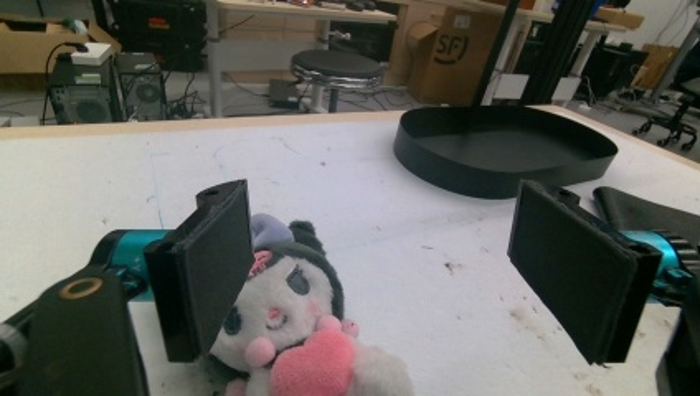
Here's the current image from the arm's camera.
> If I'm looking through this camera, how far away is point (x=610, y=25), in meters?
2.14 m
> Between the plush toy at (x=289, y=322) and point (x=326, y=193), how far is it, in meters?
0.17 m
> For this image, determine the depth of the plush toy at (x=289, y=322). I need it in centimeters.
13 cm
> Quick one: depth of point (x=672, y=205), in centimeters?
41 cm
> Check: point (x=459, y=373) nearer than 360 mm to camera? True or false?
true
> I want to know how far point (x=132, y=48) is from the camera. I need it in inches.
87 in
